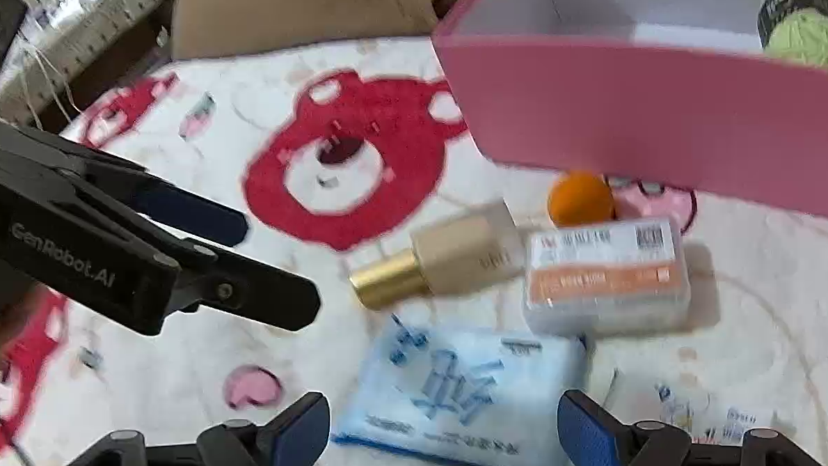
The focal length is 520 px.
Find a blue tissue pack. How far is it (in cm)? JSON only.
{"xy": [462, 395], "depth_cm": 26.4}
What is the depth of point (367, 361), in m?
0.295
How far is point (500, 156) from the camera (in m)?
0.363
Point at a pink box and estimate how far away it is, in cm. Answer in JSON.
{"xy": [678, 137], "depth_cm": 27.0}
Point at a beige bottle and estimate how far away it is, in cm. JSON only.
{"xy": [448, 259], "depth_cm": 31.1}
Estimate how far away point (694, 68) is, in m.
0.224
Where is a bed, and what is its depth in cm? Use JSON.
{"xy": [796, 304], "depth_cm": 23.4}
